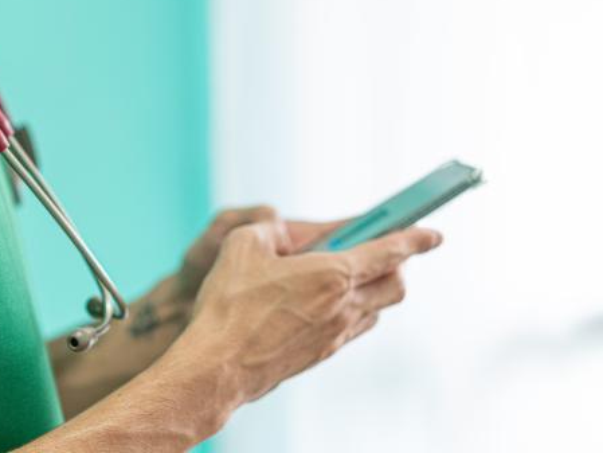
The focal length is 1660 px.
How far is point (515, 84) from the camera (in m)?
1.39
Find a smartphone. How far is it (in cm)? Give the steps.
Location: (407, 206)
Opposite edges: (320, 249), (477, 168)
Span in pixels = √((477 − 320)² + (249 − 168)²) = 177 px
Actual span ≈ 11.5 cm
Depth = focal length × actual span / span in pixels = 1660 × 11.5 / 177 = 107.9 cm
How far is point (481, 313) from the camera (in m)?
1.43
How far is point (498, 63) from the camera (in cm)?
140.3
